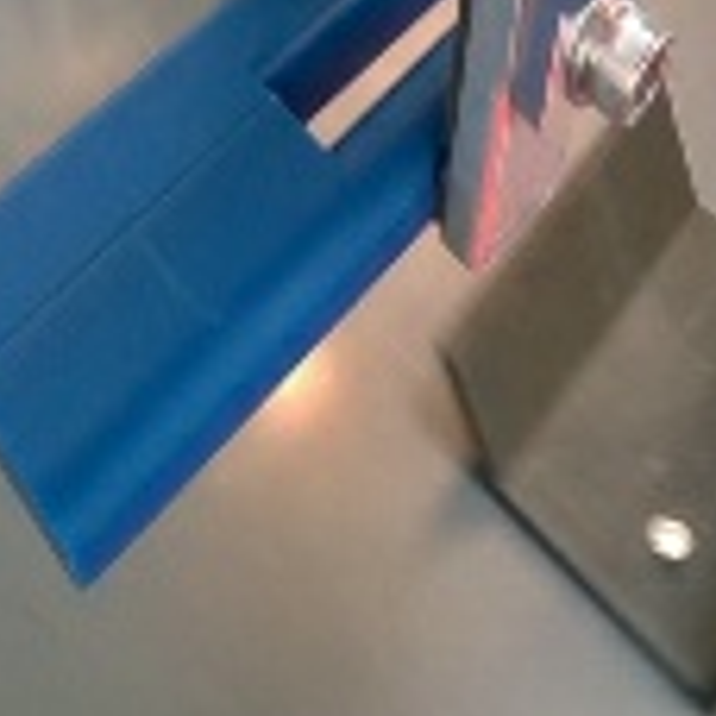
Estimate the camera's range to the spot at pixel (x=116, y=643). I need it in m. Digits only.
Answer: 0.283
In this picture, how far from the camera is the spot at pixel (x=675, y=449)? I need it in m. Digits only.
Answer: 0.314
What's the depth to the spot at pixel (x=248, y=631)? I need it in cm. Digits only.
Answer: 28.8
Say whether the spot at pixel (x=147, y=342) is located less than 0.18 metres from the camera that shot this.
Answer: yep
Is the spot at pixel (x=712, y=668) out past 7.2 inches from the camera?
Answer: yep
